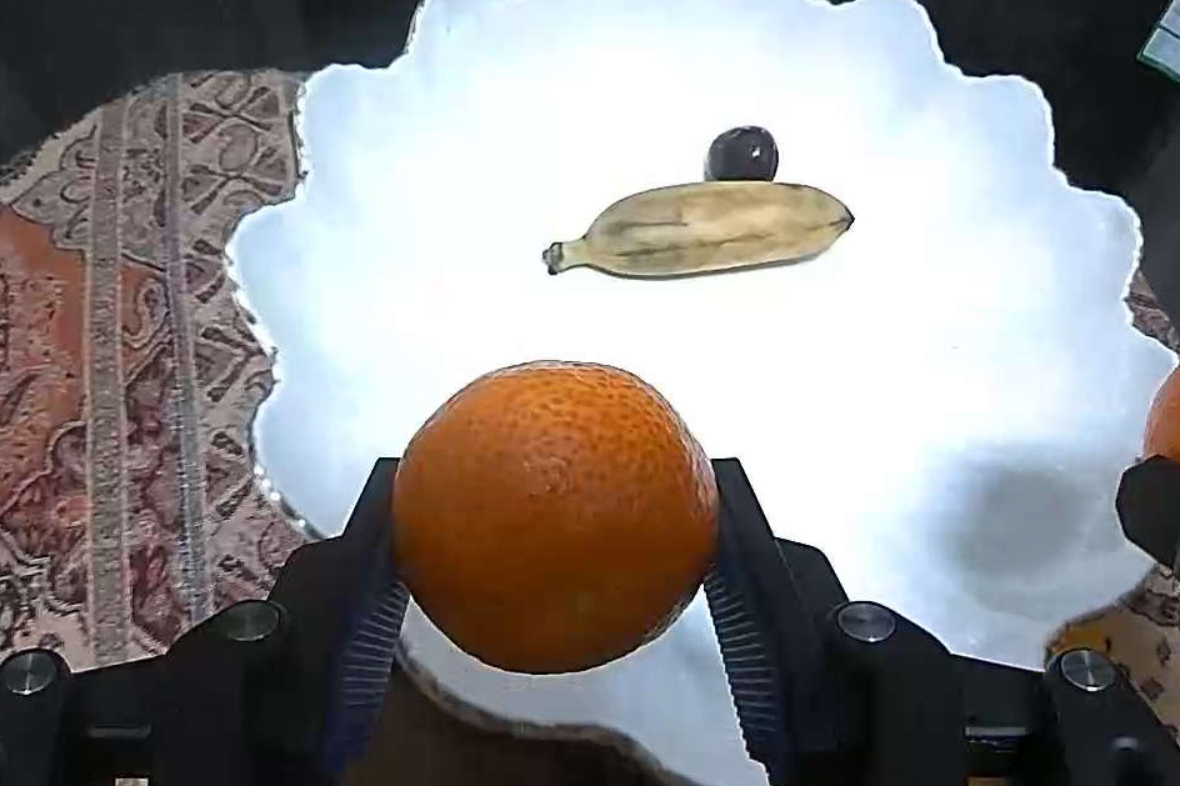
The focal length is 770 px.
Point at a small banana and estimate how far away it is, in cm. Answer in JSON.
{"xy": [679, 230], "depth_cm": 24.9}
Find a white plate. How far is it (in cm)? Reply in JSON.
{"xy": [929, 400], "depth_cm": 24.3}
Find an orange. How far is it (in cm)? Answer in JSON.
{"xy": [554, 506], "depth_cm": 8.9}
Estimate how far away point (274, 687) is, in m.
0.067
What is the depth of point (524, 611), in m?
0.088
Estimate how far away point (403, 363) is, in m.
0.228
